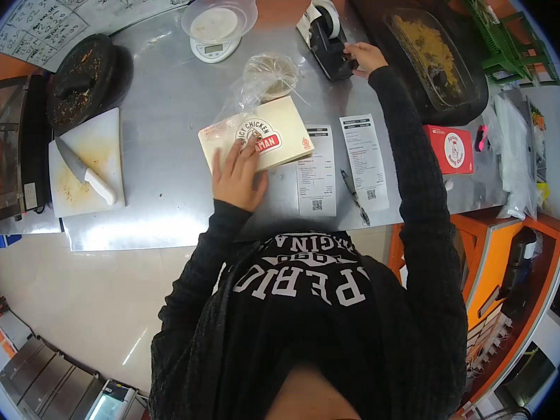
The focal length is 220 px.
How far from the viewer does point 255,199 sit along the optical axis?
0.35 metres

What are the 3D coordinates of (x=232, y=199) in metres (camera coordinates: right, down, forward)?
(-0.075, -0.017, 0.332)

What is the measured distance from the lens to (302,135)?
13.85 inches

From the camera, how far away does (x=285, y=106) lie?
0.35m

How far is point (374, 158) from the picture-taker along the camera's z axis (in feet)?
1.40

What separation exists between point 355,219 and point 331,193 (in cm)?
8.3

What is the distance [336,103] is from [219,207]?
0.37m

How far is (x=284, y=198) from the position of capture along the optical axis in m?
0.44

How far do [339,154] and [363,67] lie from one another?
19.2 cm

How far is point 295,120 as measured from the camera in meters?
0.35

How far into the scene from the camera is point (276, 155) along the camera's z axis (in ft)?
1.16

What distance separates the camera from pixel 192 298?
300 millimetres

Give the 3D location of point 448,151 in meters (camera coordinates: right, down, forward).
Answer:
(0.393, -0.138, 0.372)

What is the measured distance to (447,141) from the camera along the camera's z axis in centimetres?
36.9

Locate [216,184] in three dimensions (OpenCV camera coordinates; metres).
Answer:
(-0.102, -0.041, 0.336)
